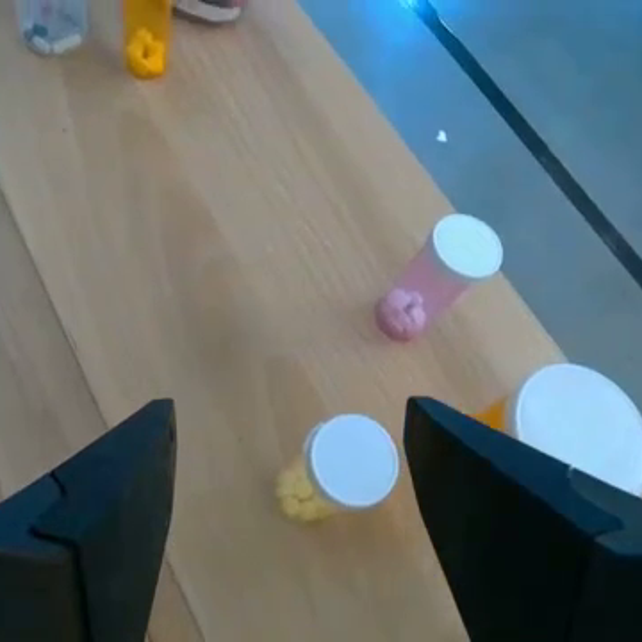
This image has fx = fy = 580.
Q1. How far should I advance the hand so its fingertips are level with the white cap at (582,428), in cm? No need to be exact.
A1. 6 cm.

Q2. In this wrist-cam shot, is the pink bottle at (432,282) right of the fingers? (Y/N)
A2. Y.

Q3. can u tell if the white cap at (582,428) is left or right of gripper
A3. Right.

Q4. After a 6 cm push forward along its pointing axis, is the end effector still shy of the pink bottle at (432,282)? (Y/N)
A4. Y.

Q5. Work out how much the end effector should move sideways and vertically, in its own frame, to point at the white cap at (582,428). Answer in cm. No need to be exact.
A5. Right: 9 cm, down: 4 cm.

